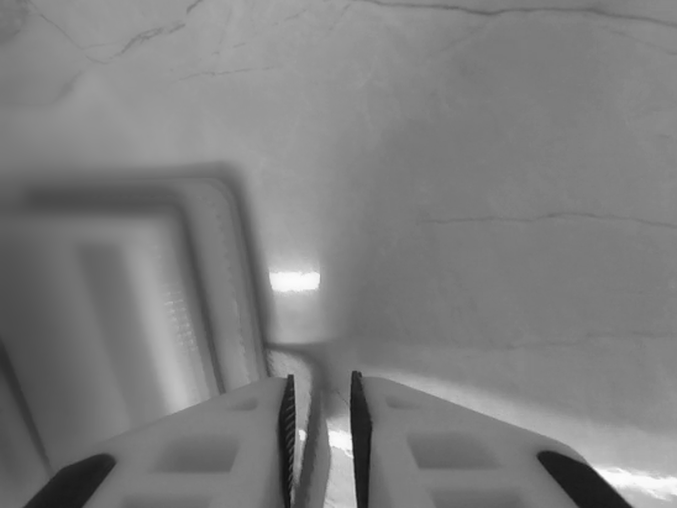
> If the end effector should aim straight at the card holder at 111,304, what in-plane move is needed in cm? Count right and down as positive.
(-4.9, -0.5)
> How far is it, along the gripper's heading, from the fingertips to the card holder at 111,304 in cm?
2.4
